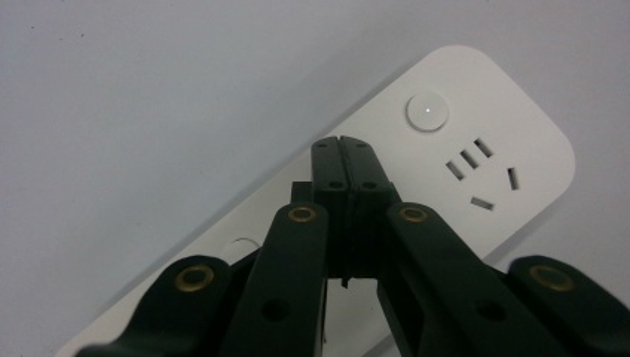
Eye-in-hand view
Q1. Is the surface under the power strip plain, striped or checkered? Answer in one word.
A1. Plain

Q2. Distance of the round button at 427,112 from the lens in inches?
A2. 4.6 in

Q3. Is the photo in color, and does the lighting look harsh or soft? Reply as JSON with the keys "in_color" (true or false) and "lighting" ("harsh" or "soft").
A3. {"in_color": true, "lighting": "soft"}

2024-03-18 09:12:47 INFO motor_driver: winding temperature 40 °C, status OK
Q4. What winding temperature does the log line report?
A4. 40 °C

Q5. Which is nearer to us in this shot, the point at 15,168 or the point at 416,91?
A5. The point at 416,91

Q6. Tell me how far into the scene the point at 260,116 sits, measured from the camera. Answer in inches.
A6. 6.2 in

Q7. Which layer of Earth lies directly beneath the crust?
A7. The mantle

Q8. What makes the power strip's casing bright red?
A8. The power strip's casing is white, not bright red.

